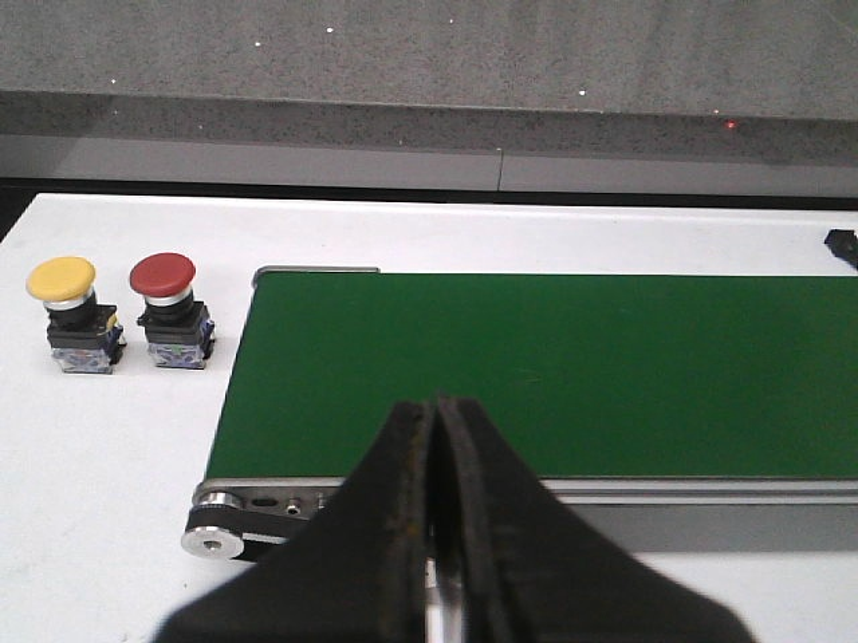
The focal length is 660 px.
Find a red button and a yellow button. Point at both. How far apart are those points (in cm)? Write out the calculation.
Red button: at (162, 275), depth ≈ 40.3 cm
Yellow button: at (63, 277), depth ≈ 39.8 cm
Difference across the image ≈ 5.7 cm
Depth difference = 40.3 - 39.8 = 0.5 cm
Total distance = √(difference across the image² + depth difference²) = √(5.7² + 0.5²) = 5.7 cm
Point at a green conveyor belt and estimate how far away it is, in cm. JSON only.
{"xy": [606, 375], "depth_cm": 36.4}
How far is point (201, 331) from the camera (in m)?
0.436
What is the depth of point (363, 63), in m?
0.590
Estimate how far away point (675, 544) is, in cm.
36.0
